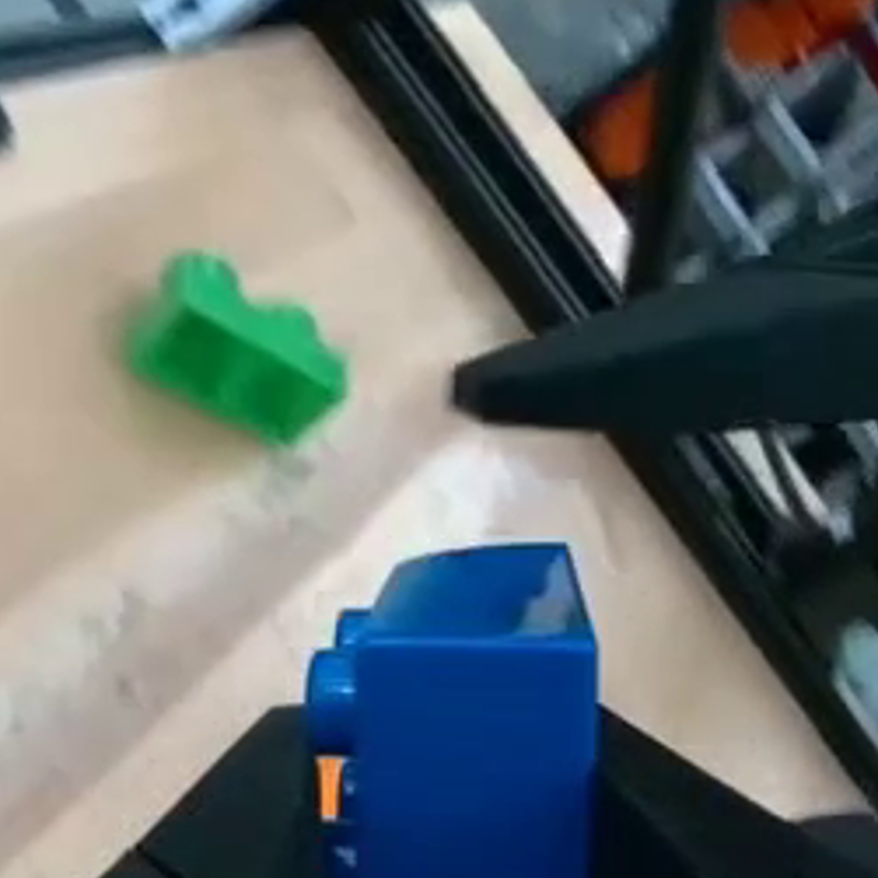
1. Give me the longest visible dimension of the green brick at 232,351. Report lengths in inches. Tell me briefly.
Around 2.5 inches, longest side.
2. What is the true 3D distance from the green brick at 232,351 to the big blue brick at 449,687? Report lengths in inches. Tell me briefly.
Straight line: 10.5 inches.
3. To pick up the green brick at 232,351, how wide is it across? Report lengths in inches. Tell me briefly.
Something like 1.5 inches.
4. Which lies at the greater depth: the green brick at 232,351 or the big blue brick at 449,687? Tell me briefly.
Farther: the green brick
